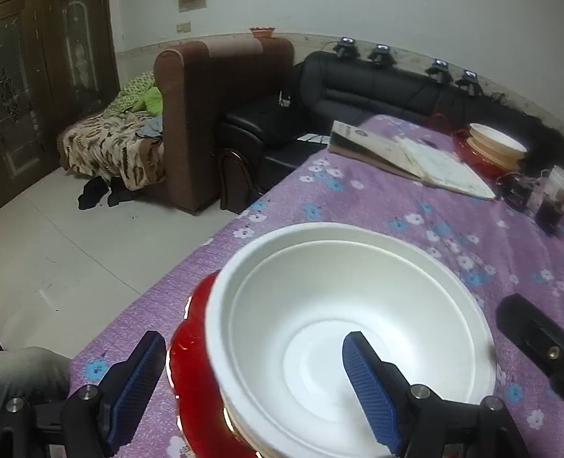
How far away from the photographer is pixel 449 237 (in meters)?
0.308

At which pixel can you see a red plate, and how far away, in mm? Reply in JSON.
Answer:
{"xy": [206, 448], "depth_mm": 98}

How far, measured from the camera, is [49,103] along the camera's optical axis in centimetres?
174.5

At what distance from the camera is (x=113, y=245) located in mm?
1283

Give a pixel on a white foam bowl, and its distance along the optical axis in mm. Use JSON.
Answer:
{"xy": [344, 315], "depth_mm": 157}

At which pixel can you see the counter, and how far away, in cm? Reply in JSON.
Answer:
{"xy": [418, 233], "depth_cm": 30.7}

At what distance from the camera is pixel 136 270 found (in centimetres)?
117.0

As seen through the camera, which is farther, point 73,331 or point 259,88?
point 259,88

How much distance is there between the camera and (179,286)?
217 mm

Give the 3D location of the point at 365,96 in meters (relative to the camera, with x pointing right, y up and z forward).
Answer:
(0.457, 0.711, 1.352)

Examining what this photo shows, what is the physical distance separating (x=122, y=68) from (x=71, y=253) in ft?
7.381

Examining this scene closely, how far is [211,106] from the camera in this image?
1193mm

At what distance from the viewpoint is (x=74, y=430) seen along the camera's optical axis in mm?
42

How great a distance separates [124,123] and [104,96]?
1240mm

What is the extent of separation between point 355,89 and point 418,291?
1478 mm

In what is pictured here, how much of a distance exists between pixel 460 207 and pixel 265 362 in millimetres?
389

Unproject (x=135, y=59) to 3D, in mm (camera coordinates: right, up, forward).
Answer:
(-1389, 1756, 2187)

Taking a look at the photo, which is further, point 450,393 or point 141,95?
point 141,95

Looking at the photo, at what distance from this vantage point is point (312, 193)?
0.331 metres
